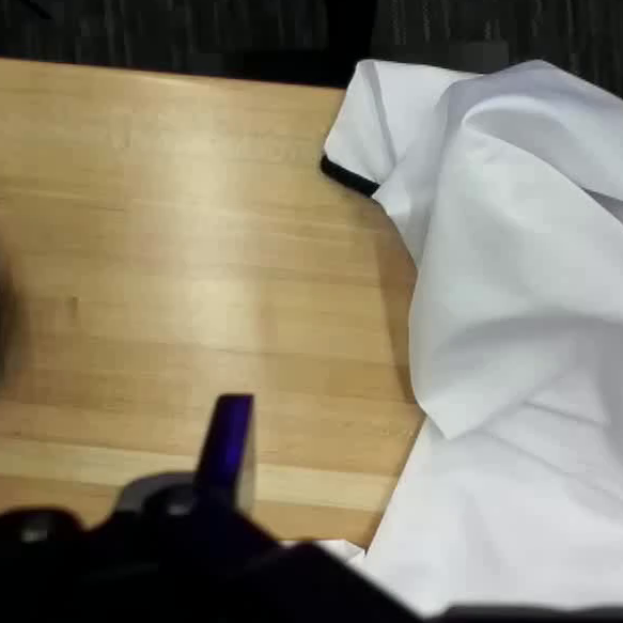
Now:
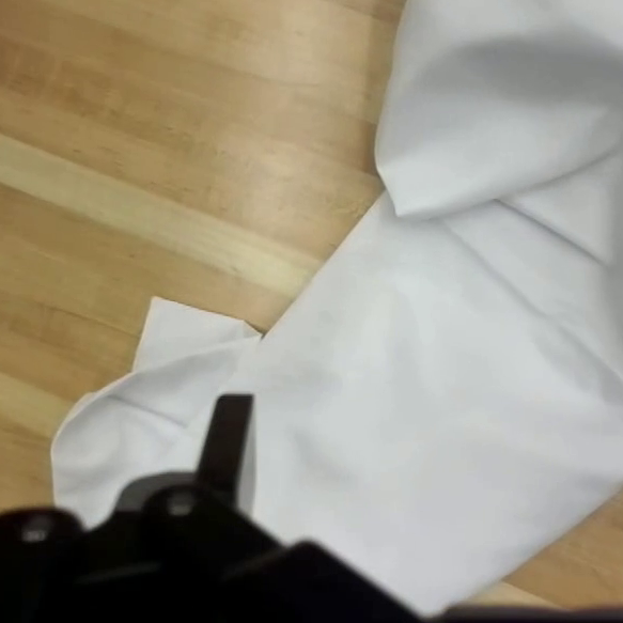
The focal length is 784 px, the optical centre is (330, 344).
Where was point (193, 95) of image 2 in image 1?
[258, 380]
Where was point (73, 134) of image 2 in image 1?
[168, 433]
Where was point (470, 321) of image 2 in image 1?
[519, 493]
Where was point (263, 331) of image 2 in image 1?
[365, 546]
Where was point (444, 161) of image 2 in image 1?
[471, 391]
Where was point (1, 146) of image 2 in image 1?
[112, 457]
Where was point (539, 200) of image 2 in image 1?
[545, 393]
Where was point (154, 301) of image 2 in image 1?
hidden
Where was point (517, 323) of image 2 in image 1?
[554, 485]
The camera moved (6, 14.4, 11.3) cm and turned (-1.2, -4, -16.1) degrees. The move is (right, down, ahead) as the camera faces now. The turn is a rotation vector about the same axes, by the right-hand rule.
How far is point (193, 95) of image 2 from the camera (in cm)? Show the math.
In image 1: (258, 380)
Lens distortion: small
Corrected for the turn = (258, 380) rotated by (1.2, 4, 16.1) degrees = (307, 350)
Shift in y = 350 - 95 = 255 px
Pixels from centre = 350 - 344 = 6 px
Depth = (focal length * move down - pixels from centre * move ahead) / shift = (784 * 14.4 - 6 * 11.3) / 255 = (11289.6 - 67.8) / 255 = 11221.8 / 255 = 44.0 cm
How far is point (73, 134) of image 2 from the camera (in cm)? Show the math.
In image 1: (168, 433)
Lens distortion: small
Corrected for the turn = (168, 433) rotated by (1.2, 4, 16.1) degrees = (208, 375)
Shift in y = 375 - 134 = 241 px
Pixels from centre = 375 - 344 = 31 px
Depth = (focal length * move down - pixels from centre * move ahead) / shift = (784 * 14.4 - 31 * 11.3) / 241 = (11289.6 - 350.3) / 241 = 10939.3 / 241 = 45.4 cm
